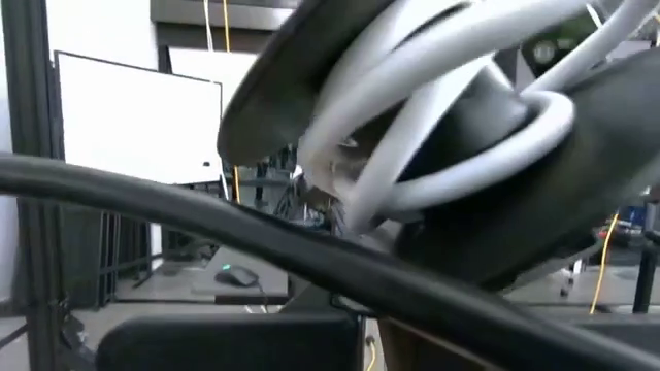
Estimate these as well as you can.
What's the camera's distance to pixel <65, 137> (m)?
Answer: about 2.09 m
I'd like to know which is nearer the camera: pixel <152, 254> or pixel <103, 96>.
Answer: pixel <103, 96>
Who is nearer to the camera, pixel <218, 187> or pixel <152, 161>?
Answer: pixel <152, 161>
